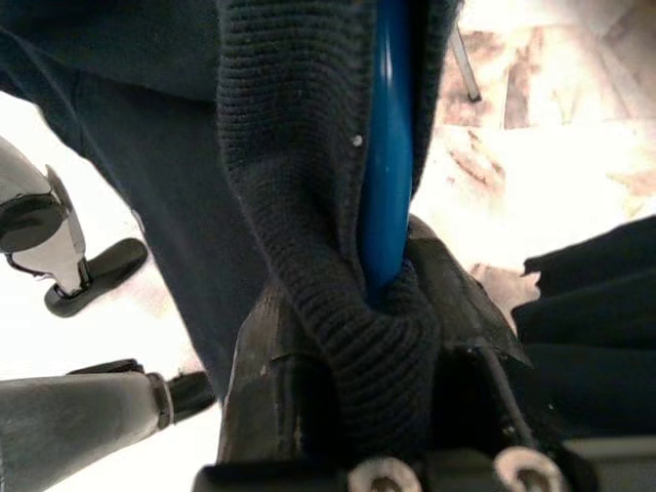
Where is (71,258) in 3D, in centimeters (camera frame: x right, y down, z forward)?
(-36.1, 2.4, 57.8)

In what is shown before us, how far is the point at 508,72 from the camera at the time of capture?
106.4cm

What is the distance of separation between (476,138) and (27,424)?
98.1 centimetres

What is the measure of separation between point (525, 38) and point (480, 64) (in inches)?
6.61

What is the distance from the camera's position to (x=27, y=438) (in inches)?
10.37

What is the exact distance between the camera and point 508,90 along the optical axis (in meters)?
1.05

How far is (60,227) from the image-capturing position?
48.2cm

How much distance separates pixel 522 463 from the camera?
0.199ft

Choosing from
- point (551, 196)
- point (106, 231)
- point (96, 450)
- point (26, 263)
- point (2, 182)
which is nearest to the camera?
point (96, 450)

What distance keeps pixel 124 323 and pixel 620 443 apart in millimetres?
824

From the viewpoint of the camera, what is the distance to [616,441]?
62 millimetres

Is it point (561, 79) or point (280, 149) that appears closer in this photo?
point (280, 149)

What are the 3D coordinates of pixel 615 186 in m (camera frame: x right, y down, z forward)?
(0.691, -0.133, 0.995)

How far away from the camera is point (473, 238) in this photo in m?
0.91

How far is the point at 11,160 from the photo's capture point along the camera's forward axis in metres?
0.40

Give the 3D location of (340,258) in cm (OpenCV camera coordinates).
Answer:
(0.2, 0.3, 6.1)

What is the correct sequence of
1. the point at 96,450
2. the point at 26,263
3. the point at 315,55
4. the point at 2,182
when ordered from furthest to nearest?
the point at 26,263 > the point at 2,182 > the point at 96,450 > the point at 315,55

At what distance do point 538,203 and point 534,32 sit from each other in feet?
1.66

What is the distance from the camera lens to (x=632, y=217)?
3.193 ft

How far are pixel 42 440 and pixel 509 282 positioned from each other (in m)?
0.85

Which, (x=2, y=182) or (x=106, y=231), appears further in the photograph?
(x=106, y=231)

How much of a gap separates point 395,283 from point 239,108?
0.04 m

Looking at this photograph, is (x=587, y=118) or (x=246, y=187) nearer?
(x=246, y=187)
